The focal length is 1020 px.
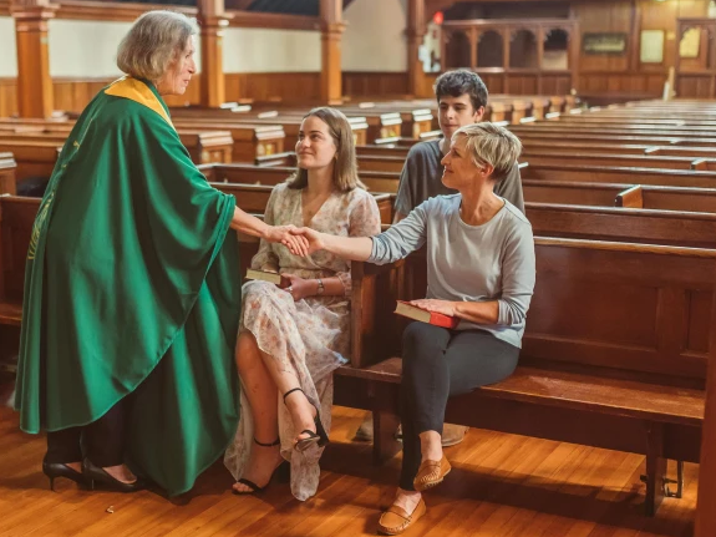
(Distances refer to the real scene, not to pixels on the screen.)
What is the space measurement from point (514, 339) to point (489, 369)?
0.15 metres

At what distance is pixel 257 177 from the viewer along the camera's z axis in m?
5.00

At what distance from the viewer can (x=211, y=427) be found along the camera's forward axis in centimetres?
322

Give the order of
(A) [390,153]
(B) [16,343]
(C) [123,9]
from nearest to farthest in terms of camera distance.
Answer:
1. (B) [16,343]
2. (A) [390,153]
3. (C) [123,9]

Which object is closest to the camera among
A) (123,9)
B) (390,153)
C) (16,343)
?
(16,343)

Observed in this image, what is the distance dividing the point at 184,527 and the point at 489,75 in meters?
14.7

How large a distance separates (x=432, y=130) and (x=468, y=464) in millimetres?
6996

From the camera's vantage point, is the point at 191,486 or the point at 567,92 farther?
the point at 567,92

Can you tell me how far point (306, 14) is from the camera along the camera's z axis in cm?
1870

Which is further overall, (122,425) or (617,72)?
(617,72)

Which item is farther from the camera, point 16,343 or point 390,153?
point 390,153

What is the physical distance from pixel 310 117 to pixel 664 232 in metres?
1.37

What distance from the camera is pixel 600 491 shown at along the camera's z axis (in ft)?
10.7

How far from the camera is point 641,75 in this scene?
1663 cm

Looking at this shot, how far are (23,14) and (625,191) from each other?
739 cm

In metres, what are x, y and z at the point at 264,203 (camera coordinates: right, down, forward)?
(-0.39, -0.27, 4.23)

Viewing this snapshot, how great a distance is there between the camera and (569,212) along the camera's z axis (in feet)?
12.5

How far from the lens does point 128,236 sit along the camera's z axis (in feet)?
9.97

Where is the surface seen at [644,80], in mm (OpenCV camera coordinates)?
(4690, -3078, 16599)

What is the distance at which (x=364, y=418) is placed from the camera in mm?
3955

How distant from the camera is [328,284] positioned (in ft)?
10.9

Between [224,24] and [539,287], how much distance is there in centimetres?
975

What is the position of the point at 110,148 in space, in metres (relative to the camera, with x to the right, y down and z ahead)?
(-0.73, -0.35, 3.02)
